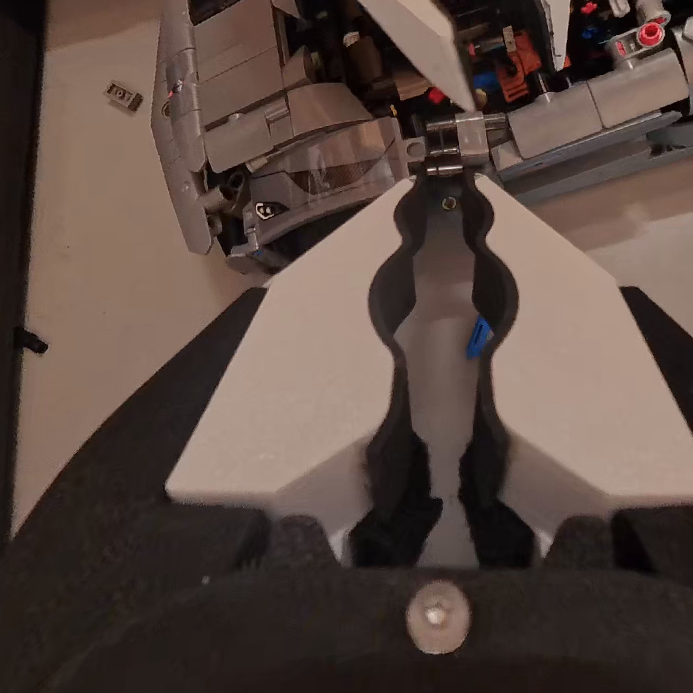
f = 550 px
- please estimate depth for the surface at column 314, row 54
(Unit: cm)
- 16.7 cm
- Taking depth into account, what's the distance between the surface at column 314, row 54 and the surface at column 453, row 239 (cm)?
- 8.0 cm
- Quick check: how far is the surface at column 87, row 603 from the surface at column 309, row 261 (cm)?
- 5.7 cm
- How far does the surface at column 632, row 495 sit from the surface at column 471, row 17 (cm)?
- 15.5 cm
